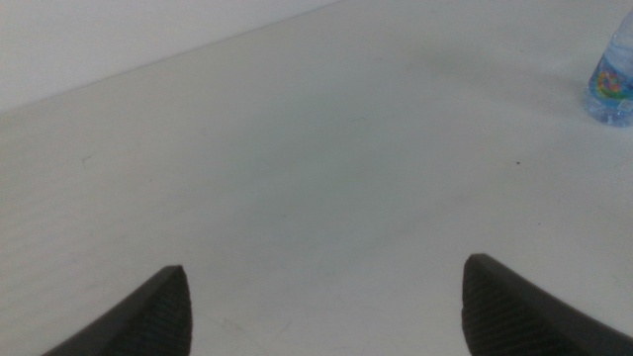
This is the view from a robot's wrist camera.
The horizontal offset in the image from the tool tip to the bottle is 0.272 metres to the right.
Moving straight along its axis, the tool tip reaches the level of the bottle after 0.323 metres.
